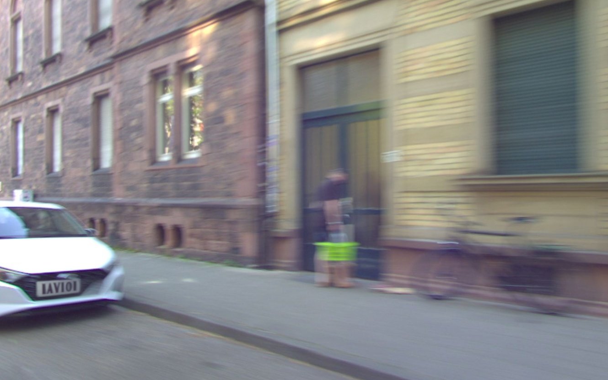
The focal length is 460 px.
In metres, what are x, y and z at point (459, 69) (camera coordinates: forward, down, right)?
(5.85, -1.49, 1.98)

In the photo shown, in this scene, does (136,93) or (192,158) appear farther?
(136,93)

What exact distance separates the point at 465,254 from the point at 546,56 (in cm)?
245

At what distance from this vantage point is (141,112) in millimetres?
10322

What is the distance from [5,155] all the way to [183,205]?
469 inches

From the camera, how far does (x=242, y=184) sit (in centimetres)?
808

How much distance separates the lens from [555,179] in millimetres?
5057

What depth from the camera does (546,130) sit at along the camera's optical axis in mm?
5351

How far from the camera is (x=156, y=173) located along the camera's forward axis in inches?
390

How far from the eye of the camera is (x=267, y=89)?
8036mm

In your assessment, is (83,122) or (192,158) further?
(83,122)

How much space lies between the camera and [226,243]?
827 centimetres

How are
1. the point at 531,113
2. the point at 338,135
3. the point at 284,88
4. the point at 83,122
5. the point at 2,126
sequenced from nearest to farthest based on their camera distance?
1. the point at 531,113
2. the point at 284,88
3. the point at 338,135
4. the point at 83,122
5. the point at 2,126

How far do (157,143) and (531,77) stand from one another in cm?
768

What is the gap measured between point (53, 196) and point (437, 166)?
12.5m

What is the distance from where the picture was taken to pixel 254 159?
794cm

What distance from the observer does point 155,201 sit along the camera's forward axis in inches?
388

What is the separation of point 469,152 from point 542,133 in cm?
83

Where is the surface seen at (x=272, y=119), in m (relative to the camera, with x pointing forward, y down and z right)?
(7.76, -1.18, -0.55)

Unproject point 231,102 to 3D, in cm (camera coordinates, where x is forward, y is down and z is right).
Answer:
(837, -157, -134)

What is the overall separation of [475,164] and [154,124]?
23.6ft

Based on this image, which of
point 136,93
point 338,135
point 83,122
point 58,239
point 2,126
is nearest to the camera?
point 58,239

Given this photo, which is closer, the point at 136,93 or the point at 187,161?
the point at 187,161
